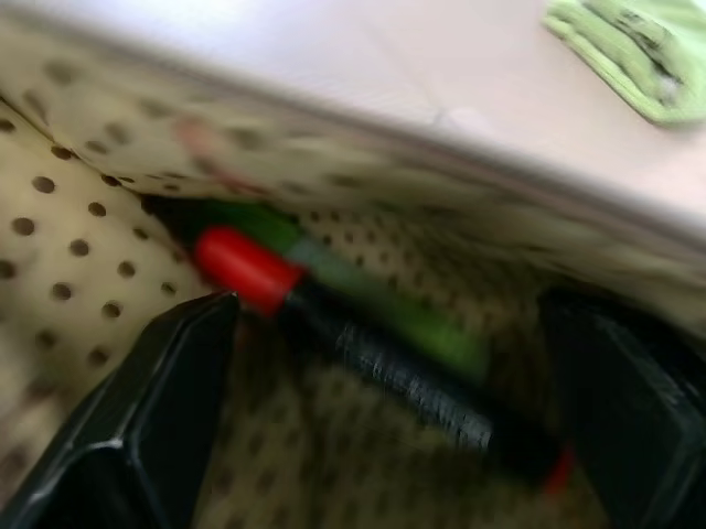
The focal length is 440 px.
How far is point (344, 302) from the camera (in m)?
0.11
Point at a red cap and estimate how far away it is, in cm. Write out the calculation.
Location: (238, 263)
Edge pixels: (201, 237), (287, 294)
Apparent size = sqrt((287 - 201)^2 + (294 - 237)^2) = 103 px
Physical size: about 2.5 cm
Depth = focal length * physical size / apparent size = 440 * 2.5 / 103 = 10.7 cm
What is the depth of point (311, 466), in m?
0.11
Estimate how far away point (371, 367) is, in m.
0.10
